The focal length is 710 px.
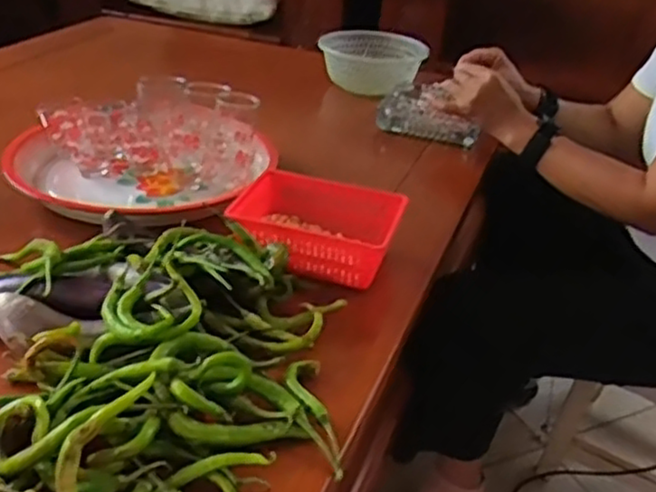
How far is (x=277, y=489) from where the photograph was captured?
461 millimetres

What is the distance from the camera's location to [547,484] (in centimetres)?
120.1

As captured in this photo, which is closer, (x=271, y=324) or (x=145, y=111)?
(x=271, y=324)

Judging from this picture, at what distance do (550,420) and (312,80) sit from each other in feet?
2.806

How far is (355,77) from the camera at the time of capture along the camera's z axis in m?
1.174

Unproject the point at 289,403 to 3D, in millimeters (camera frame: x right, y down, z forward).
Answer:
(-28, 114, 510)

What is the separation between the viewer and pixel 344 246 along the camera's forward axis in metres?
0.647

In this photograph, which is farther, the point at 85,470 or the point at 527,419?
the point at 527,419

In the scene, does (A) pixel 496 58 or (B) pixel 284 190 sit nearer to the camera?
(B) pixel 284 190

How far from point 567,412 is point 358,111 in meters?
0.758

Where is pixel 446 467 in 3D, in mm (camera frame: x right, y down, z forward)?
(183, 341, 1093)

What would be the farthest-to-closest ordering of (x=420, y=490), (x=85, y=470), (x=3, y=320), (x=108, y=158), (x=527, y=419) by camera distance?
(x=527, y=419) > (x=420, y=490) > (x=108, y=158) > (x=3, y=320) > (x=85, y=470)

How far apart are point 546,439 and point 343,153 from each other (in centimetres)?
66.2

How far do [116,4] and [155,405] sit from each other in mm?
1878

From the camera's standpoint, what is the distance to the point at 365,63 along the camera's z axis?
1147mm

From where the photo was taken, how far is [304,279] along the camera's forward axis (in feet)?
2.236

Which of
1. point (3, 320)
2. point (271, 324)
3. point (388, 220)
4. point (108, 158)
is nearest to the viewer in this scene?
point (3, 320)

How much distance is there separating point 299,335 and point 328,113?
68.3 centimetres

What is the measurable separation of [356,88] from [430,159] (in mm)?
277

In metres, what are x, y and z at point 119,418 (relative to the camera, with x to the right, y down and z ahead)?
(-0.138, 0.114, 0.462)

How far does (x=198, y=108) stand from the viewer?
0.891 meters

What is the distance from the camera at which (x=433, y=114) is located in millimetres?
1024

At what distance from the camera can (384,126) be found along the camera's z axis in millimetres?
1033
